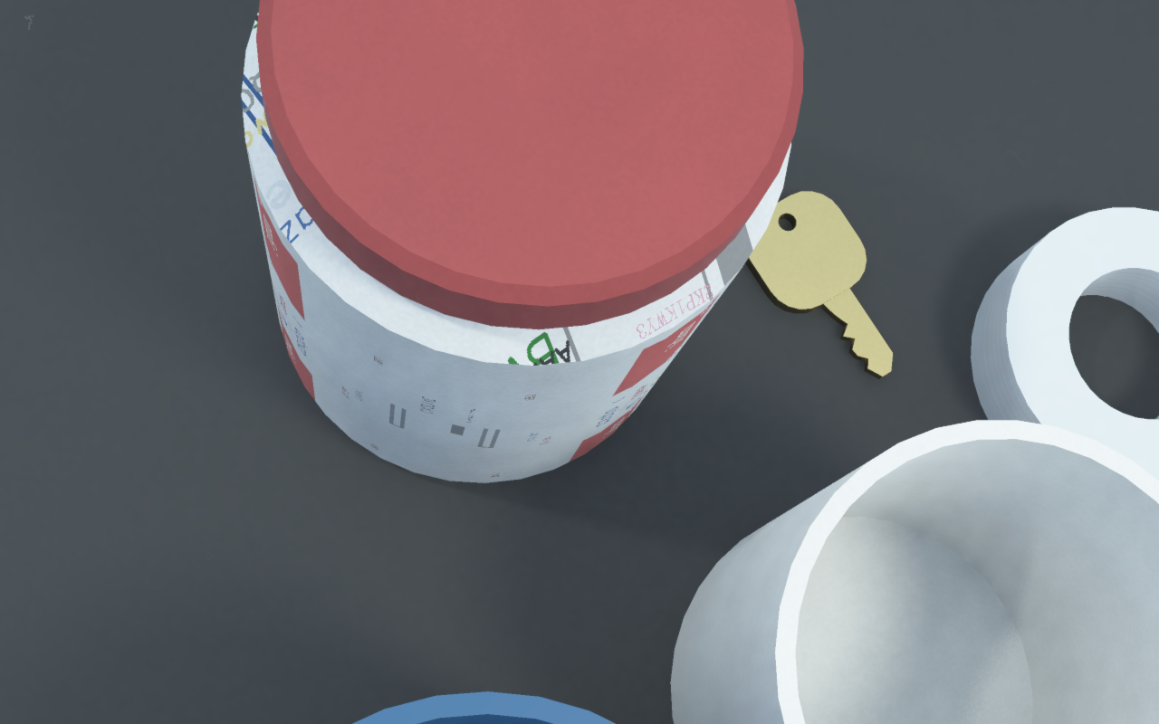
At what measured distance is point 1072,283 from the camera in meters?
0.317

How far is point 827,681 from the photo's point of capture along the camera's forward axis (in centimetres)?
30.4

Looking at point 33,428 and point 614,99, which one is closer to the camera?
point 614,99

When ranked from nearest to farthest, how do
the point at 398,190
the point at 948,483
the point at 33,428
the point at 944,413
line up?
the point at 398,190 → the point at 948,483 → the point at 33,428 → the point at 944,413

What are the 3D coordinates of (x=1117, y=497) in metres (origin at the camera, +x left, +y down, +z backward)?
(-0.086, 0.022, -0.248)

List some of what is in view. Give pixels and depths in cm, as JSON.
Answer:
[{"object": "jar", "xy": [508, 206], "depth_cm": 20.0}]

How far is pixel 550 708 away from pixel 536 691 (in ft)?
0.292

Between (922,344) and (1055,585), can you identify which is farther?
(922,344)

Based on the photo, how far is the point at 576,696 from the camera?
301mm

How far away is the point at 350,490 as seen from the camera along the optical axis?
305 mm

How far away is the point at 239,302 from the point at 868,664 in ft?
0.474

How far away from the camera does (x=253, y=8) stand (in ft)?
1.077

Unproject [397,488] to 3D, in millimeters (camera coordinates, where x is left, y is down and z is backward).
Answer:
(36, 25, -307)

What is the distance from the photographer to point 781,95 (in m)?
0.209

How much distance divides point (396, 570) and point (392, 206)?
122 millimetres

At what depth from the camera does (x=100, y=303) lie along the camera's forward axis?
308 mm

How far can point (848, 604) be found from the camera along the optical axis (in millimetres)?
309

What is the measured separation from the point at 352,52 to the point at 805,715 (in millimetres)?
165
